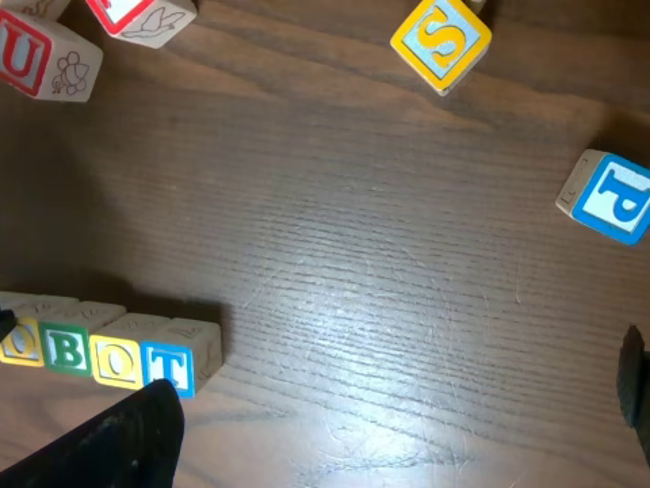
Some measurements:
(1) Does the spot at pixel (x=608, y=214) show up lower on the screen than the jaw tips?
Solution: No.
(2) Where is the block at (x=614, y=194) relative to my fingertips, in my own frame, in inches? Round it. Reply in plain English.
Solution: Travel 4in to the right, 1in up and 4in forward.
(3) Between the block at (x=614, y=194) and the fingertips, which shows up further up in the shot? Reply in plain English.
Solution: The block at (x=614, y=194) is further up in the shot.
